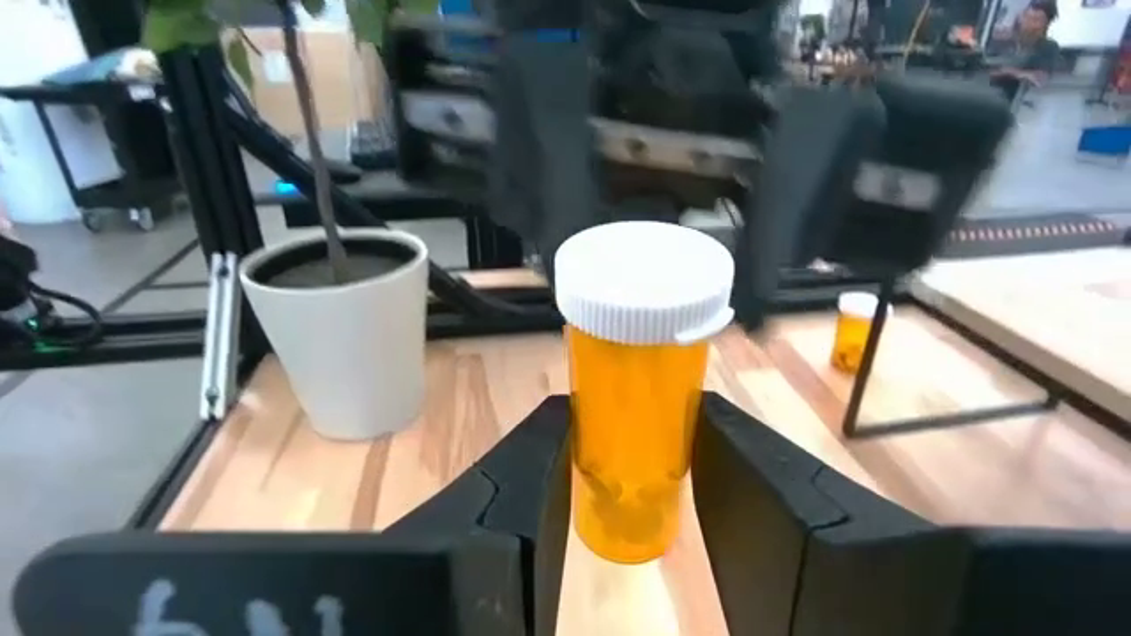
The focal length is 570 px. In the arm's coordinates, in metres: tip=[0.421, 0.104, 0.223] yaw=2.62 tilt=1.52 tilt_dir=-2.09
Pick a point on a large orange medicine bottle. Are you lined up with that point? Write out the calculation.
Large orange medicine bottle: at (640, 416)
Where the gripper would land if lowered vertically: (624, 415)
Error right in the image ≈ 0.001 m
Error up in the image ≈ -0.016 m
Image right, in the arm's axes = (cos(yaw), sin(yaw)) = (cos(2.62), sin(2.62)) = (-0.867, 0.498)
Image up, in the arm's axes = (-sin(yaw), cos(yaw)) = (-0.498, -0.867)
Move = error right × image right + error up × image up = 0.001 × (-0.867, 0.498) + (-0.016) × (-0.498, -0.867) = (0.007, 0.014) m
Target = tip + move = (0.421, 0.104) + (0.007, 0.014) = (0.428, 0.118) m
Length of the move = √(0.007² + 0.014²) = 0.016 m
Lined up (within 0.02 m)? 0.016 < 0.02, so yes
